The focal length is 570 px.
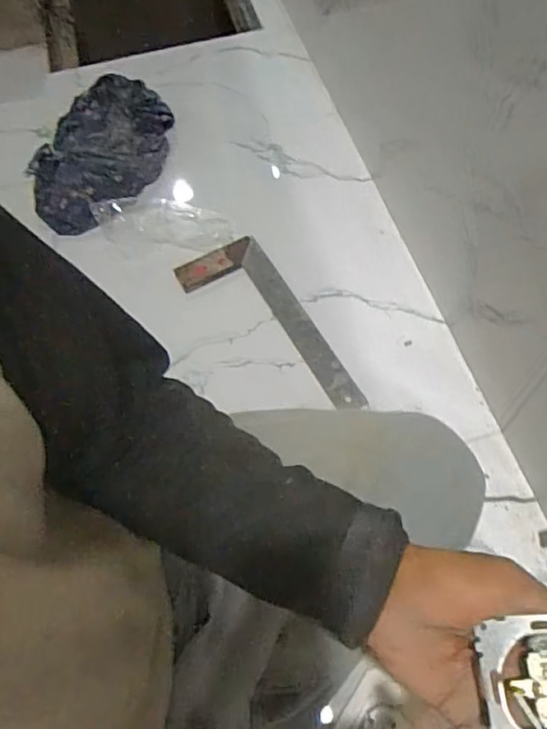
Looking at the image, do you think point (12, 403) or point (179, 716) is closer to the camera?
point (12, 403)

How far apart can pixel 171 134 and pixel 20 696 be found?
90.4 cm

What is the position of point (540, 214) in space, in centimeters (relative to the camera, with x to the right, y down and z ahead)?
(24.0, -13.6, 50.4)

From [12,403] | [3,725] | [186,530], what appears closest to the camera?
[12,403]

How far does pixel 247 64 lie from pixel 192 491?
1014mm

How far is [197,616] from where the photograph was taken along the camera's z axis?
45.7cm

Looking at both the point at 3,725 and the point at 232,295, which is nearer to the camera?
the point at 3,725

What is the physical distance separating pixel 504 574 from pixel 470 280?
39.6 cm

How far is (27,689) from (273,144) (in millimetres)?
876

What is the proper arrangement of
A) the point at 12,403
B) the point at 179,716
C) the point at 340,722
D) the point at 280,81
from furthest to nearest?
the point at 280,81 > the point at 340,722 > the point at 179,716 > the point at 12,403

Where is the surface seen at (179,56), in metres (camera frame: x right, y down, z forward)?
(-0.194, -0.639, 1.128)

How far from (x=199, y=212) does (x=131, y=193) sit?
0.12m

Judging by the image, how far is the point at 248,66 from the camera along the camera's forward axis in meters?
1.11

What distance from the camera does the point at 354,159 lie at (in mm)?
917

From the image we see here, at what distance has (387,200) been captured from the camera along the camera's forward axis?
87.7 cm

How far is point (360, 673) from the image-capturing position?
0.58 m

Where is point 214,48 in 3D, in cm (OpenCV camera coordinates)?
(-12.5, -66.8, 115.0)

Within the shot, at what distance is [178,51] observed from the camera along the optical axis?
1.14m

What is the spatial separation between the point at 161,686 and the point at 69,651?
126mm

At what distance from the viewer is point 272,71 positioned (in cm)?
109.3

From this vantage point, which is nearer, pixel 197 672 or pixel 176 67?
pixel 197 672

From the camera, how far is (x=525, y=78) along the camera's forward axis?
438 millimetres

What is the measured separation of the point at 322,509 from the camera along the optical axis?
38.0 cm
